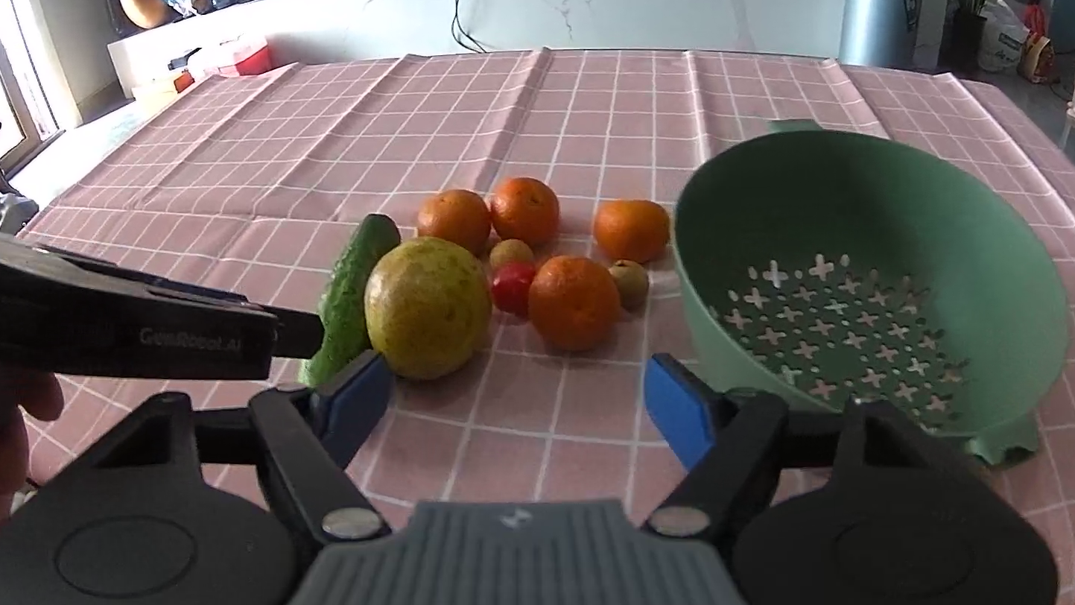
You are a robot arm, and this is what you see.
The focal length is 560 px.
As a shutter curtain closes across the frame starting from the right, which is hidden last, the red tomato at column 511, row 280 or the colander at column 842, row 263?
The red tomato.
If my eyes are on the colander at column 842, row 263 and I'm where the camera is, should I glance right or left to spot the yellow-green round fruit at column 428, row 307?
Left.
